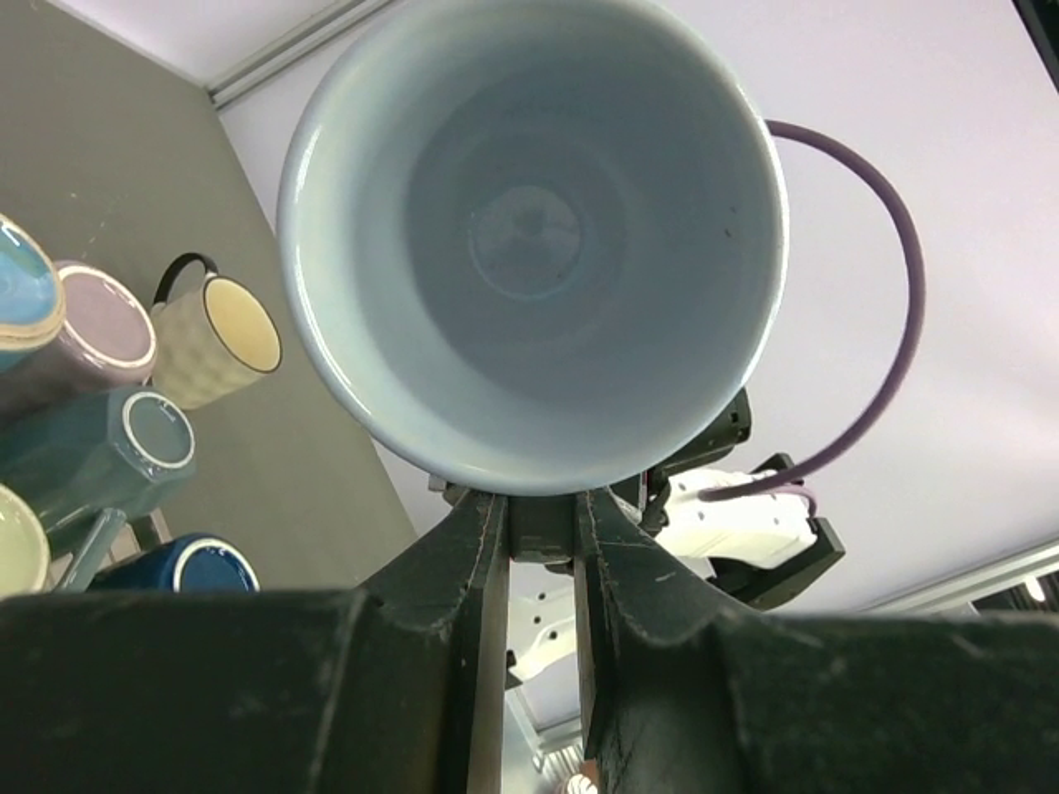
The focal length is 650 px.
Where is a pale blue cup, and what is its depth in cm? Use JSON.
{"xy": [535, 205], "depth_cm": 14.1}
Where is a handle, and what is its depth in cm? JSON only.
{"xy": [182, 260], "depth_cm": 54.4}
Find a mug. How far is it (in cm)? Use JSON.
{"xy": [219, 338], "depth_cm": 49.2}
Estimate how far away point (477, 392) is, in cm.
13.2
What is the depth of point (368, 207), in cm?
12.2
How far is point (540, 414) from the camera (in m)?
0.13
